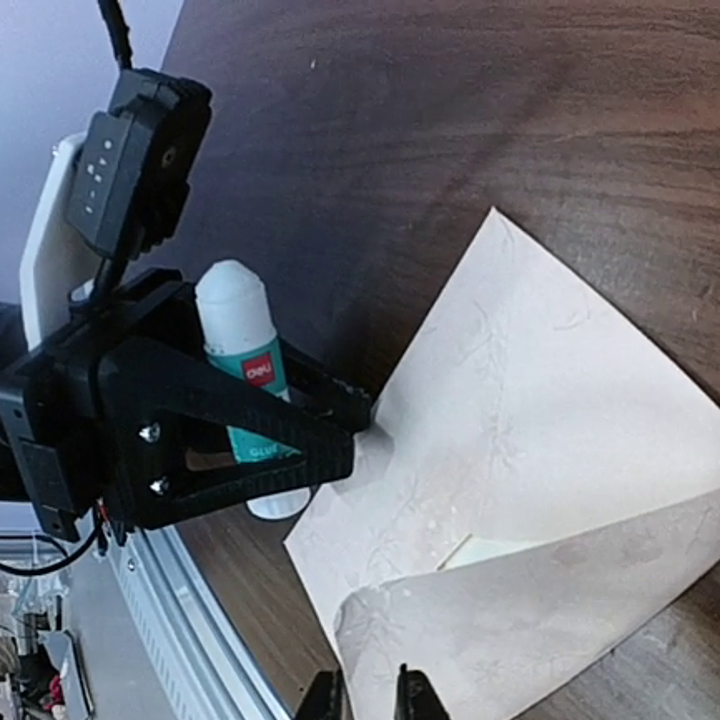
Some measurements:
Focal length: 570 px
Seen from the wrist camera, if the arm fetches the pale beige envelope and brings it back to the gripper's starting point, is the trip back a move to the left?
yes
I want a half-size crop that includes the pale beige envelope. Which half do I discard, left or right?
left
